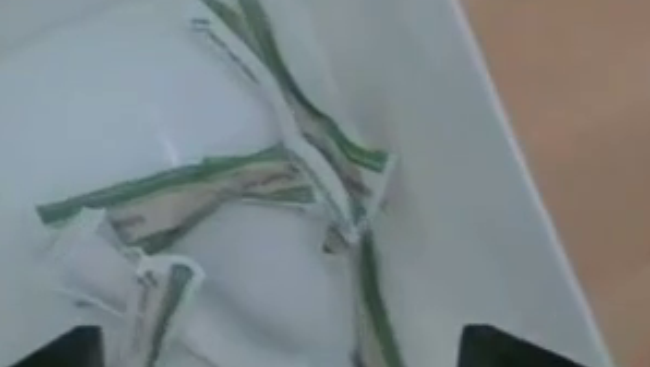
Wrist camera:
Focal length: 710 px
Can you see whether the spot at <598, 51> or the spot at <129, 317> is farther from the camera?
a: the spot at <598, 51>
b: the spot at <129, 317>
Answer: a
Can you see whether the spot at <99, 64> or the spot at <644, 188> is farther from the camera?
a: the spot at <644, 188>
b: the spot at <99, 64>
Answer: a
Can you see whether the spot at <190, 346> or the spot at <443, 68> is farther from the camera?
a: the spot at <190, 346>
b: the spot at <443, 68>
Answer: b
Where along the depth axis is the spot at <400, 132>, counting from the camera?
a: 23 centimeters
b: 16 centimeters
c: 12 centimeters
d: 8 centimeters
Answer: a
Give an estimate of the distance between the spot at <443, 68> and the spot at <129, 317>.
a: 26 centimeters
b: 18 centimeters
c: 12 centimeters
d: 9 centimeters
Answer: c
